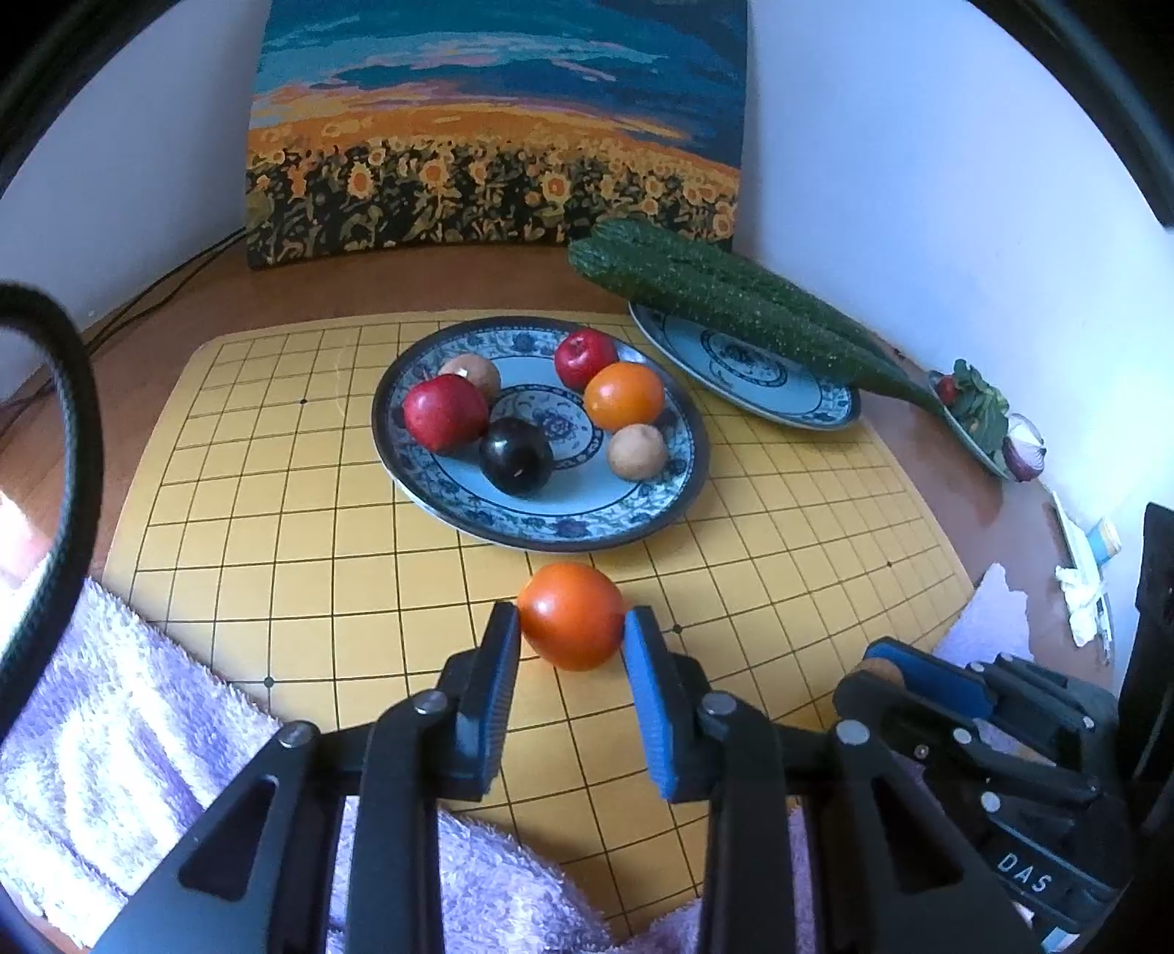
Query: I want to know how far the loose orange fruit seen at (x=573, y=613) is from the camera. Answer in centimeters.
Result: 11.8 cm
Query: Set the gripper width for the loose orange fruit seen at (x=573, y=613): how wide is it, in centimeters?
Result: 3.3 cm
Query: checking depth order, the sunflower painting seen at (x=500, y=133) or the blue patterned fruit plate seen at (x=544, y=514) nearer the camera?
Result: the blue patterned fruit plate
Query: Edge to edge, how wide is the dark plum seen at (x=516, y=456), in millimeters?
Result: 28 mm
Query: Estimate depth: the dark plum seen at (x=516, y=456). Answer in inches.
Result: 6.1 in
